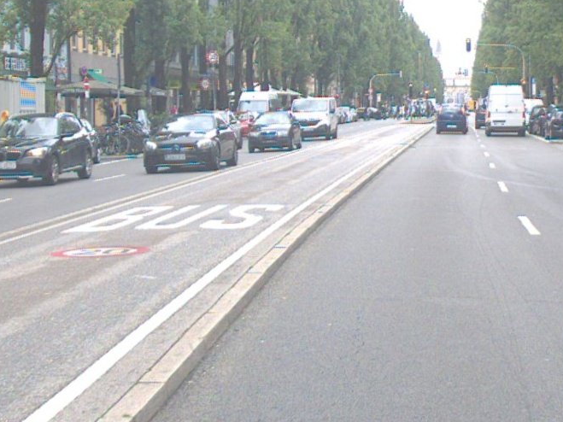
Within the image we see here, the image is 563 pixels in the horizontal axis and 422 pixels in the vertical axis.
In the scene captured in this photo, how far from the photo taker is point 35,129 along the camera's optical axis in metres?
33.5

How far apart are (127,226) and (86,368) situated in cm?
965

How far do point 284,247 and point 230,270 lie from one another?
84.5 inches

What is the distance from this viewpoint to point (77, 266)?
12948 millimetres

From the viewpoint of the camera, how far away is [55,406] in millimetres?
6846

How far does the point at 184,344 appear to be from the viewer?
8.61 m

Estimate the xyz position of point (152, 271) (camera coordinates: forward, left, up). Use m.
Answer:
(12.35, 1.12, -0.49)

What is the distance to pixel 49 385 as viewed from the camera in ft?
24.3

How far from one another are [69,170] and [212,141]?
183 inches

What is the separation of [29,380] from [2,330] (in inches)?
65.0

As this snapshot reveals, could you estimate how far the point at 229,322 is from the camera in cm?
961

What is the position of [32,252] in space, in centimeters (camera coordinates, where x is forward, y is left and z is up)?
(1453, 254, -40)

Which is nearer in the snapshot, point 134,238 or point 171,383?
point 171,383

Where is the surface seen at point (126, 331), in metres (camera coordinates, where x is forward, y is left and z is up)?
(9.15, 1.00, -0.73)

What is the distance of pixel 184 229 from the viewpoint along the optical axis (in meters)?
16.5

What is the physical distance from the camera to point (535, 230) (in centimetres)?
1732

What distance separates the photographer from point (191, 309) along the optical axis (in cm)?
999

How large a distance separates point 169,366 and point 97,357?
554 mm

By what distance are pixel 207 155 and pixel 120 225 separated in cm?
1781
